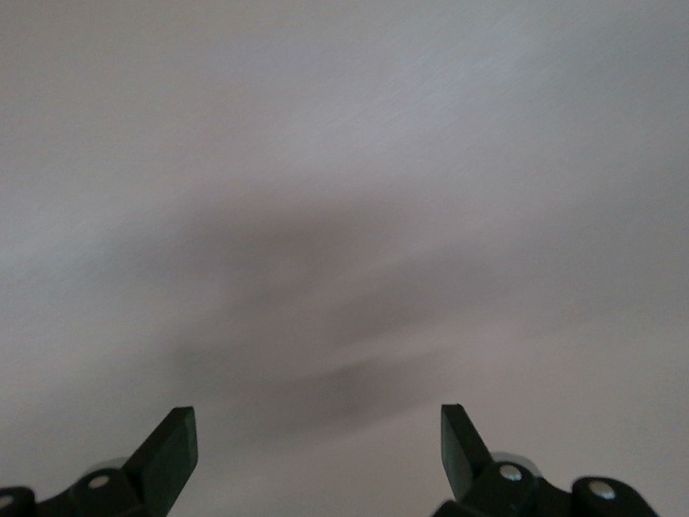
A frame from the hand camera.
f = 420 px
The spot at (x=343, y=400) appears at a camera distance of 22.9 cm.
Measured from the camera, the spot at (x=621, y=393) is 22.9 cm away.
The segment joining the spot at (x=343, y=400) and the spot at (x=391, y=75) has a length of 16.8 cm.
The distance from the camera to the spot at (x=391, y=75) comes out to 19.3 cm.
